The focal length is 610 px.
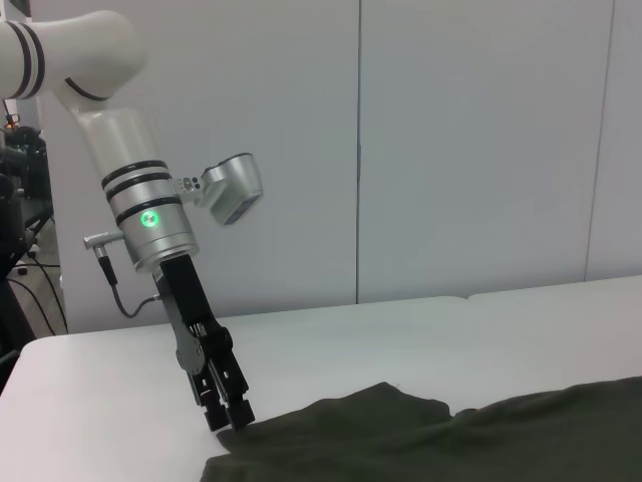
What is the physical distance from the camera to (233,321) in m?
0.81

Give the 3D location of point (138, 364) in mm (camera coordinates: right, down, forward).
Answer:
(-213, 137, 695)

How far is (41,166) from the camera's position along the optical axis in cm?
145.9

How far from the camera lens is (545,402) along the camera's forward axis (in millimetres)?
595

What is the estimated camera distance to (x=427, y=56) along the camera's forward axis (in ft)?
2.73

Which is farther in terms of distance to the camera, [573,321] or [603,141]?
[603,141]

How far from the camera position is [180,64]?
75.4 centimetres

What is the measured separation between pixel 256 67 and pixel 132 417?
17.48 inches

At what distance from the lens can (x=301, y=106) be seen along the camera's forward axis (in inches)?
31.66

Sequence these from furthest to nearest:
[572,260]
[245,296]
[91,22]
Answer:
1. [572,260]
2. [245,296]
3. [91,22]

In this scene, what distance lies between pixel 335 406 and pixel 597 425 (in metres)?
0.24

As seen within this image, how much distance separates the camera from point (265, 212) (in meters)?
0.83

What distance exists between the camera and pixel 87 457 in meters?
0.53

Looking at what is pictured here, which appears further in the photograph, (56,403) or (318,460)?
(56,403)

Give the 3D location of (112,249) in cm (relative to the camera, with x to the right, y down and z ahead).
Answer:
(-28.5, 0.8, 81.3)

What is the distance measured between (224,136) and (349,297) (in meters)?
0.30

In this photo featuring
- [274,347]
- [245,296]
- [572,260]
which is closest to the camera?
[274,347]

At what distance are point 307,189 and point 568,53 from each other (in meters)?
0.43

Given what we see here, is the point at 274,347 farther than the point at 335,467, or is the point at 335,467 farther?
the point at 274,347

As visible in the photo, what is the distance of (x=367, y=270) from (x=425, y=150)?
0.634 ft

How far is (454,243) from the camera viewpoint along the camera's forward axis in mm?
921

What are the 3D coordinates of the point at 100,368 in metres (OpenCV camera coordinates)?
(-0.253, 0.139, 0.687)

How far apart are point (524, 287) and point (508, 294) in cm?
7.5
